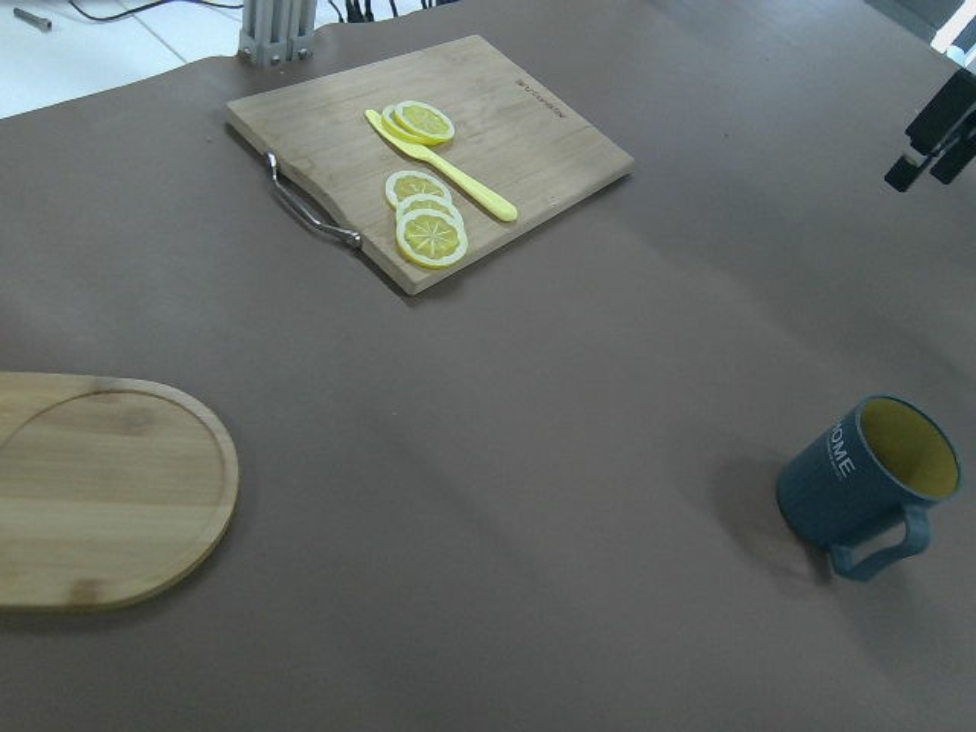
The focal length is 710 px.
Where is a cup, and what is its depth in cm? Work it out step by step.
Location: (879, 481)
Edges: (817, 545), (937, 425)
Apparent size = sqrt((937 - 817)**2 + (545 - 425)**2) = 170 px
True size ~ 11.9 cm
Depth = focal length * true size / apparent size = 710 * 11.9 / 170 = 49.7 cm
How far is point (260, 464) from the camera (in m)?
0.431
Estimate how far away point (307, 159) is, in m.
0.582
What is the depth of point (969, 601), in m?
0.531
